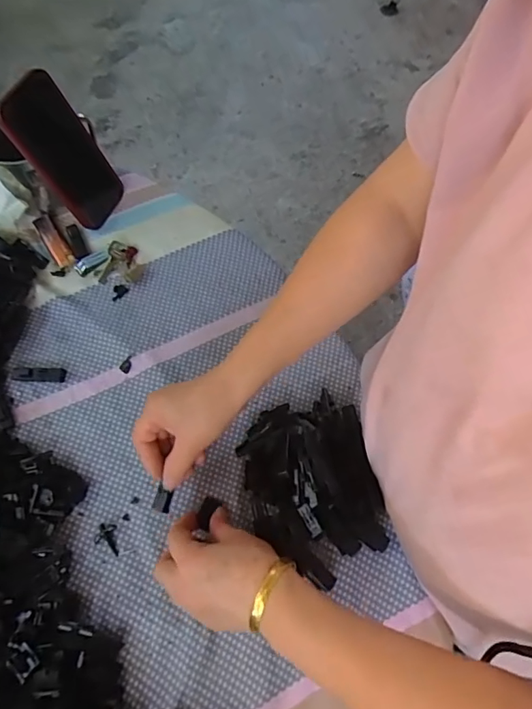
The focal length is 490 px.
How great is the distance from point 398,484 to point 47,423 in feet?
1.116

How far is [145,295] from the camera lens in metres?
0.547

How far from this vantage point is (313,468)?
1.292ft

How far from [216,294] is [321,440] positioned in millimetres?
210

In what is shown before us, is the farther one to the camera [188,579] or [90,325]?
[90,325]

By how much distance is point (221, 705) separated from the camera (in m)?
0.396

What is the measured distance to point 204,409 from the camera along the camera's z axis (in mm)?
399

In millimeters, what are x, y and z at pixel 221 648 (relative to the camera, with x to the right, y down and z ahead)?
(-36, 240, 414)

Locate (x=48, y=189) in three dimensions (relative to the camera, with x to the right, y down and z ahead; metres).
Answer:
(-0.247, -0.188, 0.554)

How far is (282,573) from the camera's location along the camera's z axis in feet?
1.185

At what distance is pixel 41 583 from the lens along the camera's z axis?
0.415 m

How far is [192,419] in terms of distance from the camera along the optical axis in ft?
1.314

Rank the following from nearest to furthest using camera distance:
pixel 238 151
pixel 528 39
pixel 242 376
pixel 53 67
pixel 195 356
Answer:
pixel 528 39, pixel 242 376, pixel 195 356, pixel 238 151, pixel 53 67

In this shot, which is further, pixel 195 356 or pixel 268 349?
pixel 195 356

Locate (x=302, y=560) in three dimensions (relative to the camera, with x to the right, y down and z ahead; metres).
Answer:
(0.033, 0.180, 0.436)

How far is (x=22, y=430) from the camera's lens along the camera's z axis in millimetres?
485

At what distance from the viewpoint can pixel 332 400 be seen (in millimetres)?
491

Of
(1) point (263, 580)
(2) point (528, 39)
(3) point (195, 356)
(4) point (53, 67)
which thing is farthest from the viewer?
(4) point (53, 67)

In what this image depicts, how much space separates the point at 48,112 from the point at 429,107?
40.9 centimetres

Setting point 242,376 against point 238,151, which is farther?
point 238,151

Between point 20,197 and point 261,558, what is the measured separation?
0.484m

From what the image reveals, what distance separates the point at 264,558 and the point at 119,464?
18.0cm

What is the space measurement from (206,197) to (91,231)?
1138mm
